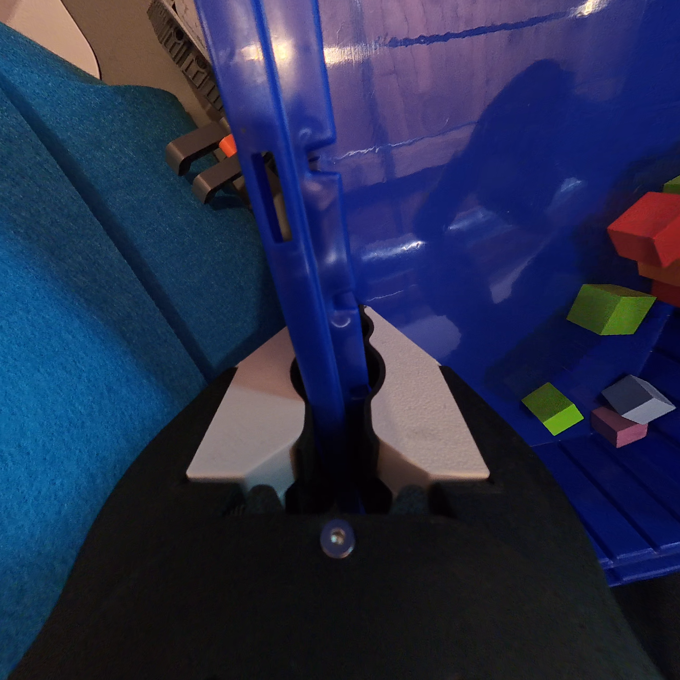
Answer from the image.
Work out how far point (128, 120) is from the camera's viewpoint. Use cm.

14.6 centimeters.

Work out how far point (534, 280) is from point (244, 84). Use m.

0.190 meters.

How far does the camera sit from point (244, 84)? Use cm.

5.0 centimeters.

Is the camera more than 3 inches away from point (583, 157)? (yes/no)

Yes.

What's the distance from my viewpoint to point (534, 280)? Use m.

0.179 meters.

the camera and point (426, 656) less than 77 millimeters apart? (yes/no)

Yes.

